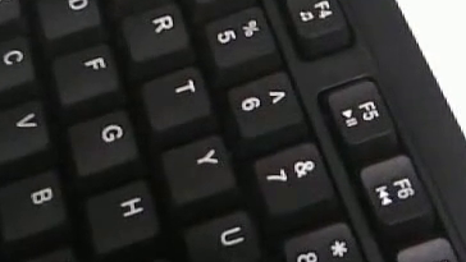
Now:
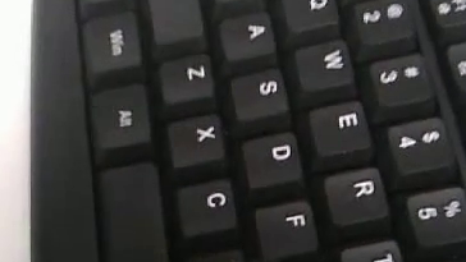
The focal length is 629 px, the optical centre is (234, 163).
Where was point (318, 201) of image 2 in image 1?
[119, 44]
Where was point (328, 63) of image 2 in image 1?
out of view
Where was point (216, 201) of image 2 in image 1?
[14, 58]
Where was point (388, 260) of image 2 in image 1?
[189, 86]
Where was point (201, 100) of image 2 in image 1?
out of view
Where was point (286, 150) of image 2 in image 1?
[83, 0]
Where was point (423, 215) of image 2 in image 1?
[222, 39]
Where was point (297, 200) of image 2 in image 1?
[97, 45]
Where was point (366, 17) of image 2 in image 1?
out of view
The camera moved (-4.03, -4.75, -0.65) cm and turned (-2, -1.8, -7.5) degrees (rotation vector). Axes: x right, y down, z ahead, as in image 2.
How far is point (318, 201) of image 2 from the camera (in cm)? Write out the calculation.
In image 1: (119, 44)
Lens distortion: small
Without the rotation = (119, 44) rotated by (2, 1.8, 7.5) degrees = (156, 9)
Shift in y = 9 - 201 = -192 px
Pixels from centre = 9 - 163 = -154 px
Depth = (focal length × move down - pixels from centre × move ahead) / shift = (629 × (-4.75) - (-154) × (-0.65)) / (-192) = (-2987.75 - 100.1) / (-192) = -3087.85 / (-192) = 16.1 cm
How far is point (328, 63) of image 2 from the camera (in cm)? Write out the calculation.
In image 1: out of view, so can't triangulate
Depth by eye ≈ 17.2 cm
